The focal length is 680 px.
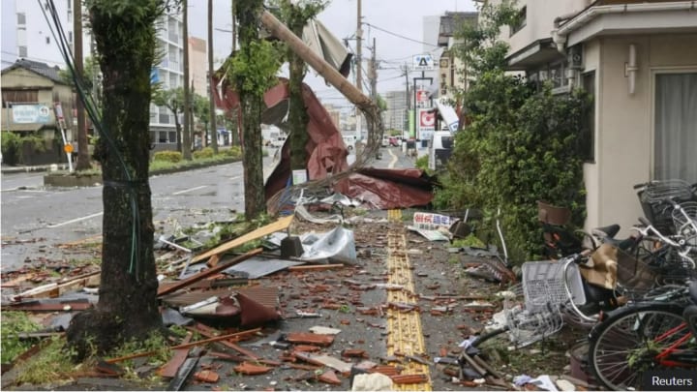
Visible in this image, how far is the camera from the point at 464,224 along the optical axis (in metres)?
12.0

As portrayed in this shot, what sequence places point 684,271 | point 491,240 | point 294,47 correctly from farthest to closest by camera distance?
point 294,47 → point 491,240 → point 684,271

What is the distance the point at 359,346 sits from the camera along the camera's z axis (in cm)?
605

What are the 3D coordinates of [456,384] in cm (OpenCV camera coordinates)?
(82, 143, 517)

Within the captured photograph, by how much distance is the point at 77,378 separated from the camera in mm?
5121

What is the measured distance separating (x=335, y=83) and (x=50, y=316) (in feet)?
31.5

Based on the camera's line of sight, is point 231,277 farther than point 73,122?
No

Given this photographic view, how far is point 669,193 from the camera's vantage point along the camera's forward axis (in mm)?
7332

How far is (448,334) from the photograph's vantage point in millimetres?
6449

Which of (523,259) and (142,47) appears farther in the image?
(523,259)

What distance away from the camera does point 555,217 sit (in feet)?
24.5

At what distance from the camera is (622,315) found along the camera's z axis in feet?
16.1

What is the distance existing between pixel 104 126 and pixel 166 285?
2.40 metres

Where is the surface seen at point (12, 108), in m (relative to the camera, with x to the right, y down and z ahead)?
(-24.27, -6.29, 49.28)

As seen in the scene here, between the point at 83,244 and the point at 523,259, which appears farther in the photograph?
the point at 83,244

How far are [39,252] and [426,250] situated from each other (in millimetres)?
6490

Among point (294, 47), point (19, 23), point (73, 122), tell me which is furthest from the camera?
point (19, 23)

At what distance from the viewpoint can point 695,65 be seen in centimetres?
804

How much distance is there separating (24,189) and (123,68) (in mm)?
22493

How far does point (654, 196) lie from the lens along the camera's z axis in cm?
740

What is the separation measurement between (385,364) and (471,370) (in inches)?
27.9

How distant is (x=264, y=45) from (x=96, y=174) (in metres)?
16.7

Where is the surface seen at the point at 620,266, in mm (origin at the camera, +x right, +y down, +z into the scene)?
(2156, 561, 5422)
